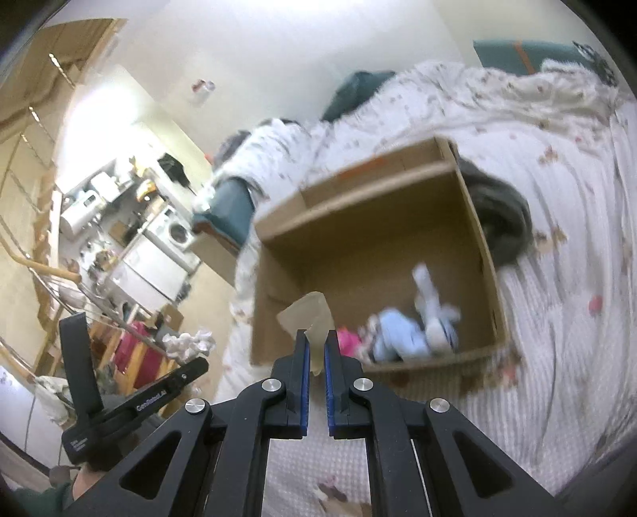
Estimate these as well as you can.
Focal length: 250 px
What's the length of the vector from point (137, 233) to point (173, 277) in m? 0.71 meters.
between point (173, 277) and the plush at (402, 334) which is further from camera Point (173, 277).
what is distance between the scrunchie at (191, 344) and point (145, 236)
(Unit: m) 2.86 meters.
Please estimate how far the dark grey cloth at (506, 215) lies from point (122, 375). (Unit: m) 1.89 meters.
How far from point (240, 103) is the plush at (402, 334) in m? 1.82 meters.
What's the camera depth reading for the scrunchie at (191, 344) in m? 0.22 meters.
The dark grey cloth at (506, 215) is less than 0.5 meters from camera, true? Yes.
